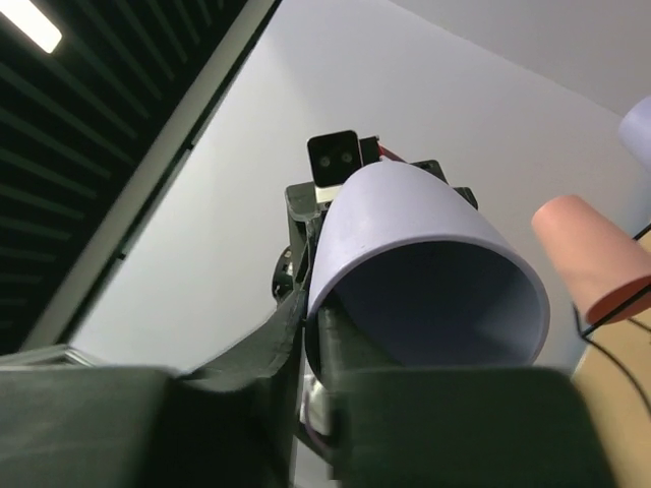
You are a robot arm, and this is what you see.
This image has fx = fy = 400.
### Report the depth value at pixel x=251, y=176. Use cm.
85.0 cm, roughly.

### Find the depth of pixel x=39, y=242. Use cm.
Somewhere near 258.0 cm.

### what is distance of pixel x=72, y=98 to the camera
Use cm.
Approximately 229.2 cm.

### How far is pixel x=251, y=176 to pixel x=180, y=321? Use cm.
Looks like 33.6 cm.

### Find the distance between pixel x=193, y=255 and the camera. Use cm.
It's roughly 83.2 cm from the lens.

